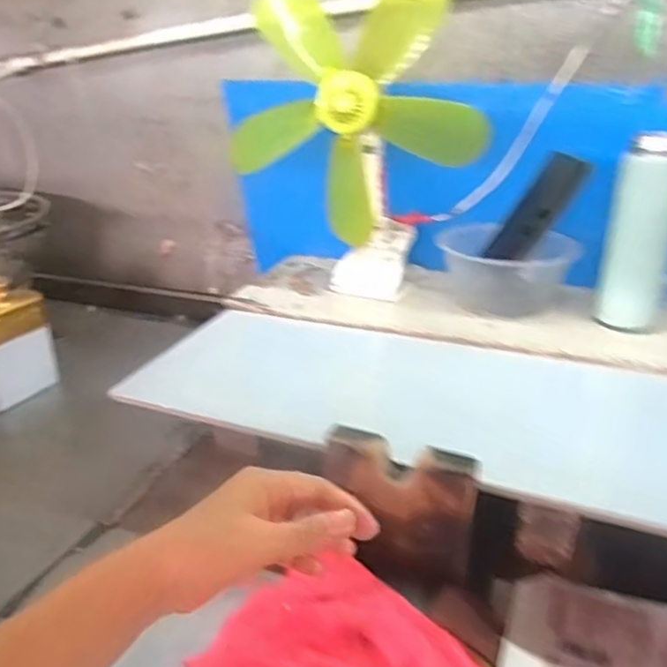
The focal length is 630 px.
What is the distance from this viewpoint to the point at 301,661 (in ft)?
1.37

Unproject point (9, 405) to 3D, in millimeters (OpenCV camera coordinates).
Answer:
(-423, 94, 817)

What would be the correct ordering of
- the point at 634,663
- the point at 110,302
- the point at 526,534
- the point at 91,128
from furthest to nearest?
the point at 110,302 > the point at 91,128 > the point at 526,534 > the point at 634,663

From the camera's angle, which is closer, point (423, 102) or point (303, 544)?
point (303, 544)

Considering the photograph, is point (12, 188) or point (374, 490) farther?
point (12, 188)

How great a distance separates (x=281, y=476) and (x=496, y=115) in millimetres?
575

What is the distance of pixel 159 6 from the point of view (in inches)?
34.26

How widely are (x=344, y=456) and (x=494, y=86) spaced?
19.83 inches

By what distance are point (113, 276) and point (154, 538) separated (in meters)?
0.82

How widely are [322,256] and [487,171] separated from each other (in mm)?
271

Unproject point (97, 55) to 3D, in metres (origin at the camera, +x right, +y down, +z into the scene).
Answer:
(-0.348, -0.410, 0.919)

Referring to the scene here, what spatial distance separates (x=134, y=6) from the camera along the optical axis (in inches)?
34.67

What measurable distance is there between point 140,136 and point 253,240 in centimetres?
24.7

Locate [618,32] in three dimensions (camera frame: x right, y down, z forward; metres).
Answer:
(0.314, -0.333, 0.706)

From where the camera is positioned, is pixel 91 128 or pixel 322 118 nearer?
pixel 322 118

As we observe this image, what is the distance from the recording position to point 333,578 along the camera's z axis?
0.48 meters

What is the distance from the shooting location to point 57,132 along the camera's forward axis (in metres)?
0.98

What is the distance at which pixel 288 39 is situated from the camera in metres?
0.71

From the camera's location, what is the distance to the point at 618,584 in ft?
2.30

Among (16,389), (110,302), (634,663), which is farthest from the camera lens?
(110,302)

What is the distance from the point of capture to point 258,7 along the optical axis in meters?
0.72

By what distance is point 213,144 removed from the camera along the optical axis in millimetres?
972

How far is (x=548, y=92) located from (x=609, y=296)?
0.25 metres
